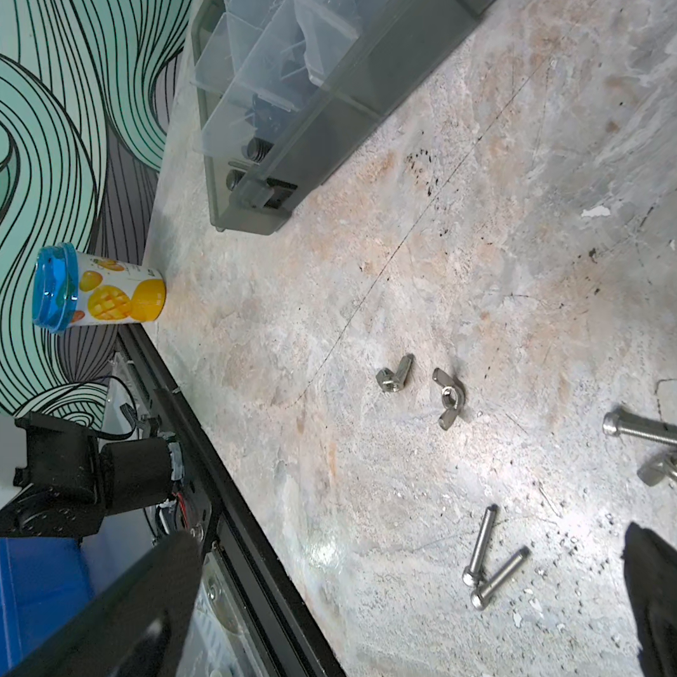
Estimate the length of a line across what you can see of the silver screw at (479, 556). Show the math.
Actual size ≈ 3.7 cm
Edge pixels: (469, 585), (497, 507)
Apparent size = sqrt((497 - 469)^2 + (585 - 507)^2) = 83 px
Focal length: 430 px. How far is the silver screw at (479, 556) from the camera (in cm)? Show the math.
Distance = focal length * actual size / apparent size = 430 * 3.7 / 83 = 19.2 cm
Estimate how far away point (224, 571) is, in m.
0.370
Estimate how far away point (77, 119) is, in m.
0.554
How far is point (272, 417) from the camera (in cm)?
34.3
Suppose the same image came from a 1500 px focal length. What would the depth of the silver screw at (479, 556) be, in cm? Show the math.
Distance = focal length * actual size / apparent size = 1500 * 3.7 / 83 = 66.9 cm
